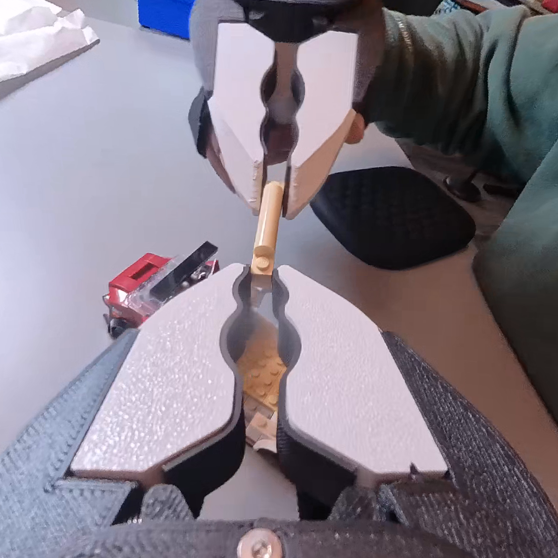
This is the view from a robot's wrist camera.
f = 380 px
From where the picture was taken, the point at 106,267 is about 24.9 cm away.
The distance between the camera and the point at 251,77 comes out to 17.4 cm.
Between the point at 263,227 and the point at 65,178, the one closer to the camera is the point at 263,227.
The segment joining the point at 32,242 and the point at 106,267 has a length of 5.0 cm.
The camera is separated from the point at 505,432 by 26.2 cm.
